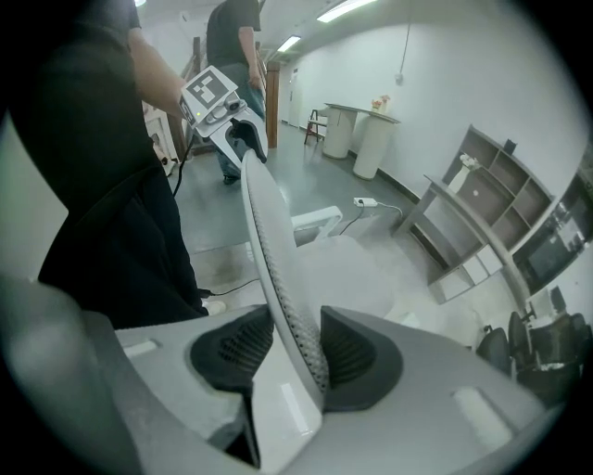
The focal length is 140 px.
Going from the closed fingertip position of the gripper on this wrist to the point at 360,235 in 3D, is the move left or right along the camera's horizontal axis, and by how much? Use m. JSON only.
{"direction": "right", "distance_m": 0.631}

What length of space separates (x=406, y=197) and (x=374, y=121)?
3.152ft

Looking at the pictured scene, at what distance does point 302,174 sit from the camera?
1462 millimetres

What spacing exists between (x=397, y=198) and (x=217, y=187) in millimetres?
1925

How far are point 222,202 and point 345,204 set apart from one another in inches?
41.15

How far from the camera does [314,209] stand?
1.09 m

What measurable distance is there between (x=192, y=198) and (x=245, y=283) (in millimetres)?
935

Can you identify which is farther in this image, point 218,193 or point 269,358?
point 218,193

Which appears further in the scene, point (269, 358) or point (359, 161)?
point (359, 161)

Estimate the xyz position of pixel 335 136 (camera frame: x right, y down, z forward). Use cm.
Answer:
(56.3, -145.8, 171.9)

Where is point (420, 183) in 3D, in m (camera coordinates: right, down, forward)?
(1.414, -0.629, 1.233)

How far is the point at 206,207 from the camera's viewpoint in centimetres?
103.2

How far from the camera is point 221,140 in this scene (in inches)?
8.58

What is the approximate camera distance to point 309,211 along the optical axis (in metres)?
1.06

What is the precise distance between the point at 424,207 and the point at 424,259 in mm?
563

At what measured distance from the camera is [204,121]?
0.605 feet

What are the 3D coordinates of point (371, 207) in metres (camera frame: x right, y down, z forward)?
(0.679, -0.281, 1.175)

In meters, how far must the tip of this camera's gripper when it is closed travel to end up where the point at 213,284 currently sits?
1.08

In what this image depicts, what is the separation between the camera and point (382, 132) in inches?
45.15

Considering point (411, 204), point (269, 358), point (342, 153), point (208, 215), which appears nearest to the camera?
point (269, 358)

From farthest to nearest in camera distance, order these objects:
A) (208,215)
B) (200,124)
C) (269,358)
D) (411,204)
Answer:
(411,204), (208,215), (269,358), (200,124)

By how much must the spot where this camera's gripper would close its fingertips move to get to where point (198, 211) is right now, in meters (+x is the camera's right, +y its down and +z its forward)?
(-0.791, -0.265, 0.887)

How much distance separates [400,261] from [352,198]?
77.9cm

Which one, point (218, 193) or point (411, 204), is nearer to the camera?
point (218, 193)

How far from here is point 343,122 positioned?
5.076 feet

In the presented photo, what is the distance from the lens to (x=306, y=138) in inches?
94.14

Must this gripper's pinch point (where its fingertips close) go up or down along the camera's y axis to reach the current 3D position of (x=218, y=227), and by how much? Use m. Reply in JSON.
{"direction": "up", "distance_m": 0.125}
